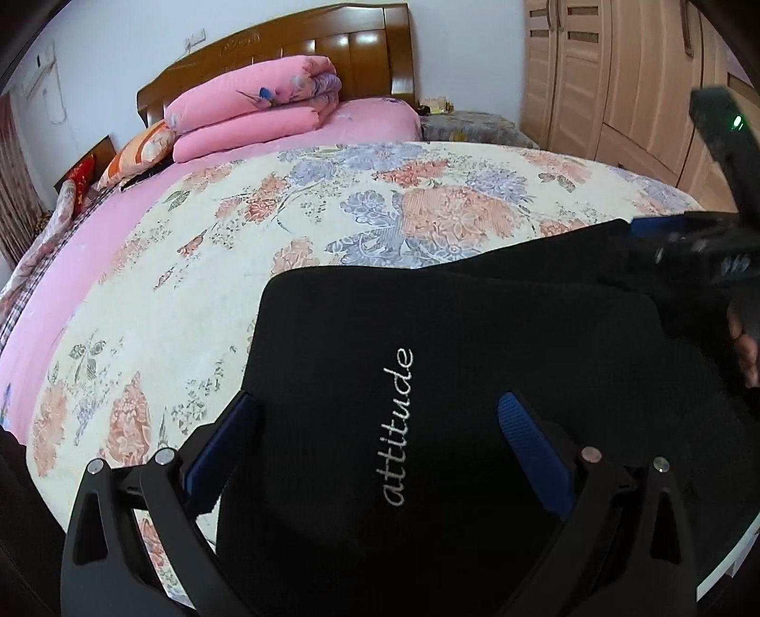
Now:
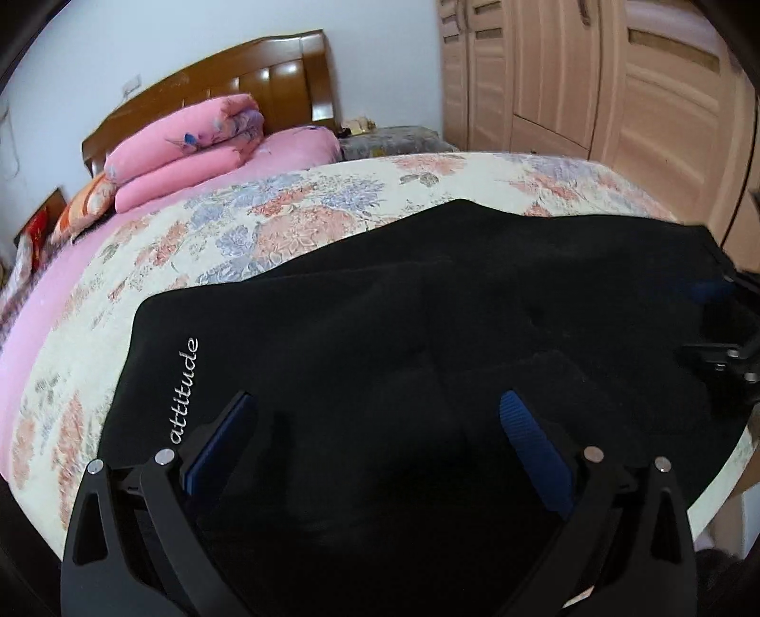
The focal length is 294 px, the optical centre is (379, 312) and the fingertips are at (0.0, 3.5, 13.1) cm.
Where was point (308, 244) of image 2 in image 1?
[475, 232]
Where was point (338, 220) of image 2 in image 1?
[498, 210]
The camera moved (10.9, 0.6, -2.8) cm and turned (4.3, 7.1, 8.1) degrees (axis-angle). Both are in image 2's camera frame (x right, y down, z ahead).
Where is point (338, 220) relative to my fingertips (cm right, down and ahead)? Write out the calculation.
In image 1: (498, 210)
Lens distortion: too large to triangulate
Depth by eye ≈ 29.5 cm
Right of the camera ≈ -4.3 cm
Down from the camera ≈ -9.6 cm
Offset = (right, down, depth) - fingertips = (-4.3, -9.6, 29.5) - (0.0, 3.5, 13.1) = (-4.3, -13.1, 16.4) cm
If I closed now, would that point be between the fingertips? no
